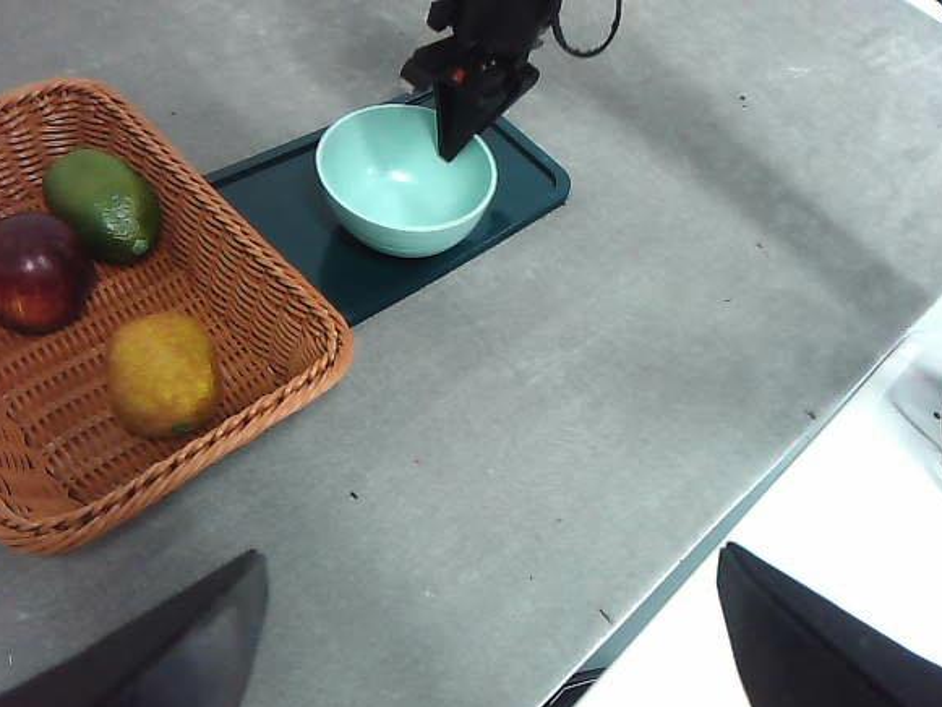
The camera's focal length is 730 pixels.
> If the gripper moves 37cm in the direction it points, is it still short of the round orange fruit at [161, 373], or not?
no
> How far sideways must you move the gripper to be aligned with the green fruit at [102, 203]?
left by 23.1cm
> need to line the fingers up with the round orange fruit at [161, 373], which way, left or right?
left
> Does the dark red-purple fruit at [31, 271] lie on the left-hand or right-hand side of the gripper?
left
